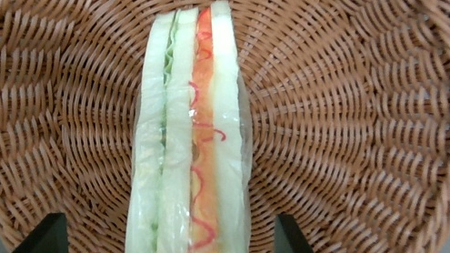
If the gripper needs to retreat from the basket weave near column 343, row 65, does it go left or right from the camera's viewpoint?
Left.
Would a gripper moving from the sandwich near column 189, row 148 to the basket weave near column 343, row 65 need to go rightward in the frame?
Yes.
